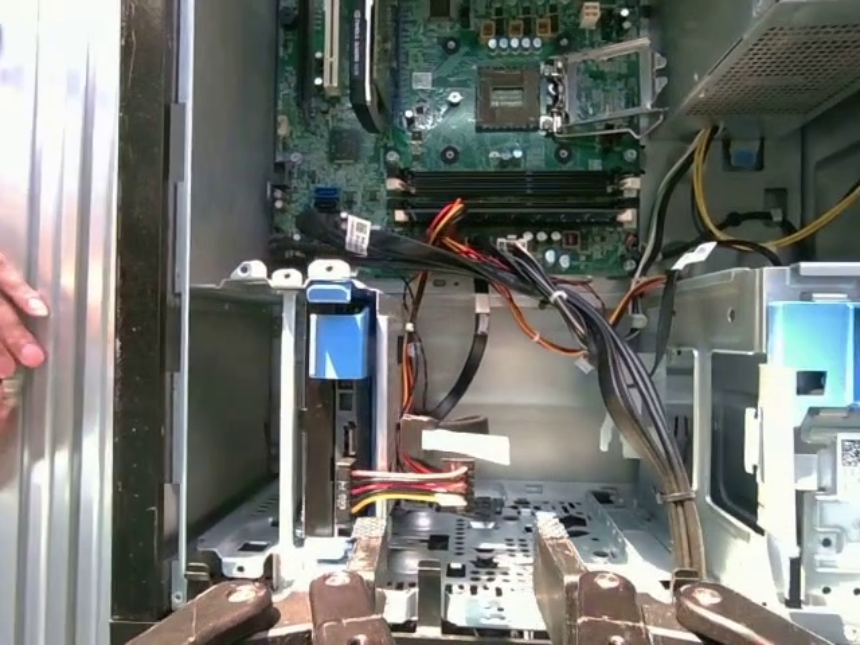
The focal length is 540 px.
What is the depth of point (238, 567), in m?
0.220
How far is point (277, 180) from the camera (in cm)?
35.6
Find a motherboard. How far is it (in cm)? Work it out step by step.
Pixel: (500, 106)
Opposite edges: (278, 127), (639, 139)
Apparent size = sqrt((639 - 278)**2 + (139 - 127)**2) = 361 px
True size ~ 24.0 cm
Depth = focal length * true size / apparent size = 540 * 24.0 / 361 = 35.9 cm
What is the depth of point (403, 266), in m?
0.295
